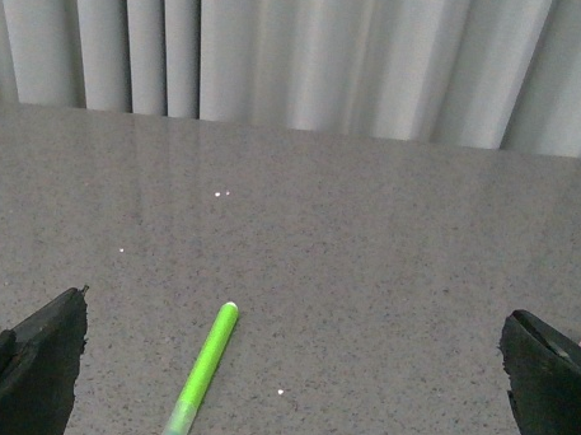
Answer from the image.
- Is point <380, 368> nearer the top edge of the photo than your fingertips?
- No.
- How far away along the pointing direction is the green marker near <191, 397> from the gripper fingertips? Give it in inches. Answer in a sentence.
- In the gripper's forward direction, the gap from the tips to the green marker near <191, 397> measures 6 in.
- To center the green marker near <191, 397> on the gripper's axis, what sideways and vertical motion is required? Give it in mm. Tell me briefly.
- Move the gripper 45 mm left and 212 mm down.
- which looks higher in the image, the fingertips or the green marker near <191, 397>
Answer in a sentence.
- In the image, the fingertips appear higher than the green marker near <191, 397>.
